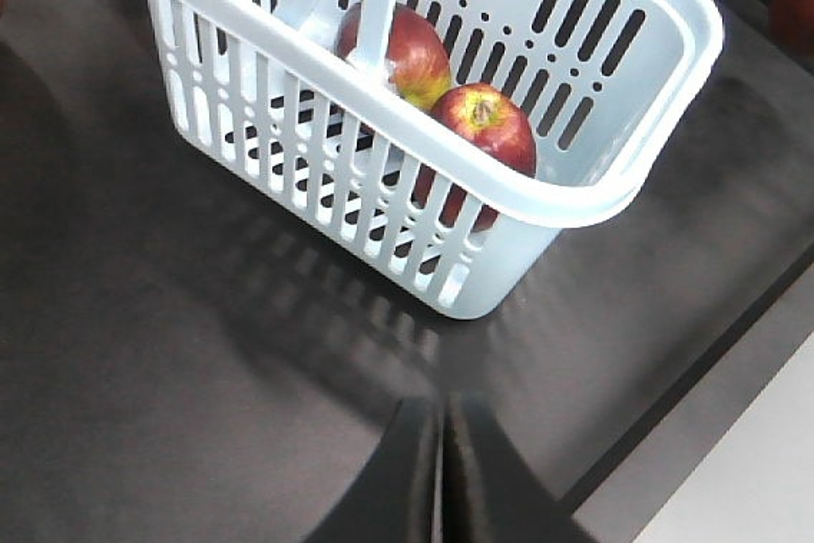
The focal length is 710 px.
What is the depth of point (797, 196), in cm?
52.8
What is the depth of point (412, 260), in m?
0.362
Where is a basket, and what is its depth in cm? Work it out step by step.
Location: (604, 46)
Edge pixels: (182, 135), (668, 135)
Size in the image = 668 − 182 = 486 px
Physical size ≈ 25.8 cm
Depth = focal length × physical size ÷ size in the image = 710 × 25.8 ÷ 486 = 37.7 cm
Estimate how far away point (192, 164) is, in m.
0.419
